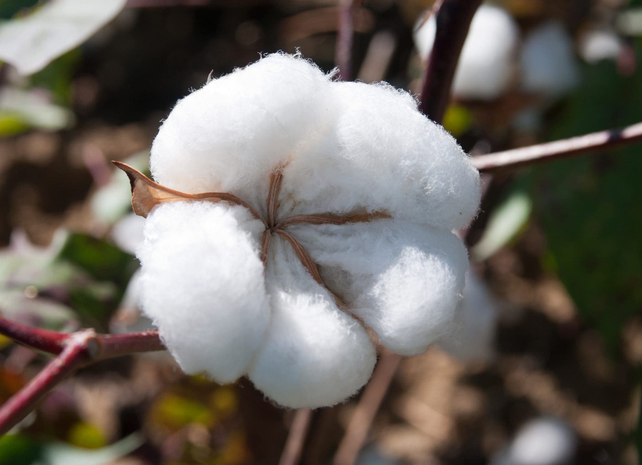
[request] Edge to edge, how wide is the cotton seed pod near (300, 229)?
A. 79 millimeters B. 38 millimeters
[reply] A
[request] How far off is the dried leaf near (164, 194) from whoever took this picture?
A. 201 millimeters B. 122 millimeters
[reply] A
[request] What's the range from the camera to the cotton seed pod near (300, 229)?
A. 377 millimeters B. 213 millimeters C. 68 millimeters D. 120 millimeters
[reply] B
